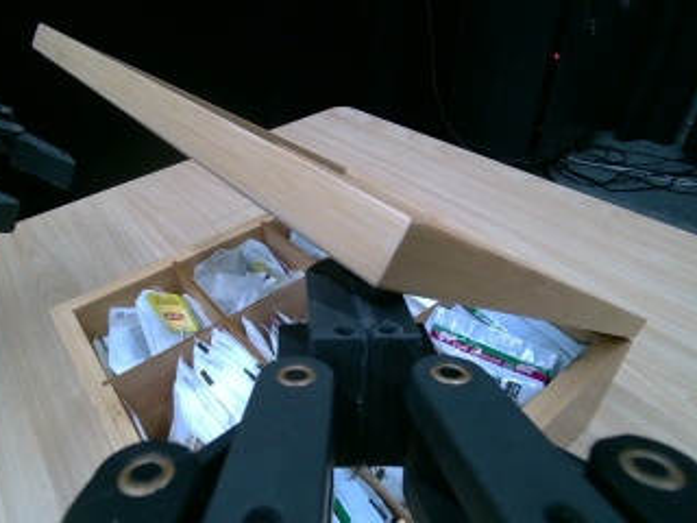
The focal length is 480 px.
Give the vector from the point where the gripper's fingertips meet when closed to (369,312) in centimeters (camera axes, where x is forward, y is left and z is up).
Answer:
(-2.7, -0.5, -0.3)

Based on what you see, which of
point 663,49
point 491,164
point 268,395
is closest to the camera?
point 268,395

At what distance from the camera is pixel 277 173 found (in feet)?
0.285

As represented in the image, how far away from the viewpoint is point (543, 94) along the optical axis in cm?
169.9

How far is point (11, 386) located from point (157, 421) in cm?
14.5

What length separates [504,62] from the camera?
5.505ft

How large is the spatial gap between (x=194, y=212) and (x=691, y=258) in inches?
17.93

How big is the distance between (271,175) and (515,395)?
0.185 meters

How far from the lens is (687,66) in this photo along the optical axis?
198.3 centimetres

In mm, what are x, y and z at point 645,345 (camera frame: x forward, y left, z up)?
(344, -204, -58)

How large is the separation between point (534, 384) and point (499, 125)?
1.733 meters

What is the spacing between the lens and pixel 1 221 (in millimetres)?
251

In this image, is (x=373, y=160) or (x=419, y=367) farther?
(x=373, y=160)

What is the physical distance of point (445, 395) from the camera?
67 mm

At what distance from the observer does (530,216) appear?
0.471 meters

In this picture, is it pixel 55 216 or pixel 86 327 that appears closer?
pixel 86 327

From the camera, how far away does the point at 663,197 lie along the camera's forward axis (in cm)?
180.3

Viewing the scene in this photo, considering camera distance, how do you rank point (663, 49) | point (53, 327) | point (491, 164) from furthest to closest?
point (663, 49) → point (491, 164) → point (53, 327)

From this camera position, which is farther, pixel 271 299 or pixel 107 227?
pixel 107 227

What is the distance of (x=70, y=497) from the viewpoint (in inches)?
10.02

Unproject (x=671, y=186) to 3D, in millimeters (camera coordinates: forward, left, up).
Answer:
(1855, -1191, 279)

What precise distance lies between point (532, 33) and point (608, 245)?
1.407m

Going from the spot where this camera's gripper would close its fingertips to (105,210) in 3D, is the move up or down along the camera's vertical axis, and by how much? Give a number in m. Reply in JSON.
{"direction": "up", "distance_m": 0.063}

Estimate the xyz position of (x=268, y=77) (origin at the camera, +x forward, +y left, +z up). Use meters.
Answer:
(1.242, 0.213, 0.490)

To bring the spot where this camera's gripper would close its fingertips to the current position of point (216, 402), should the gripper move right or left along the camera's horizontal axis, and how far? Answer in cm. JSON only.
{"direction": "left", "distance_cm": 6.3}

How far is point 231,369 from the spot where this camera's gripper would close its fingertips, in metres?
0.144

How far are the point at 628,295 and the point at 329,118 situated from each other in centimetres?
44.9
